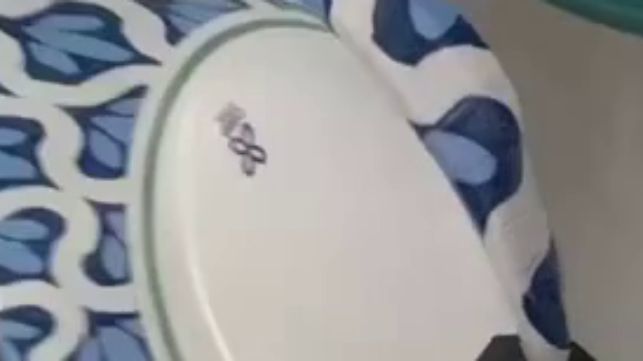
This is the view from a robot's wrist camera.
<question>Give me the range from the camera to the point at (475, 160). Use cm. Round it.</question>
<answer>8 centimeters</answer>
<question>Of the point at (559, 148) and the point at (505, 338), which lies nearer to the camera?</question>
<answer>The point at (505, 338)</answer>
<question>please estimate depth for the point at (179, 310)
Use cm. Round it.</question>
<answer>19 centimeters</answer>
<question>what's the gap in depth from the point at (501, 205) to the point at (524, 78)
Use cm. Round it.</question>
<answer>12 centimeters</answer>
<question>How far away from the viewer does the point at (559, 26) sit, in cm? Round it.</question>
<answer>20 centimeters</answer>
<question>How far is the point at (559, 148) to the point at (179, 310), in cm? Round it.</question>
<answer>11 centimeters</answer>
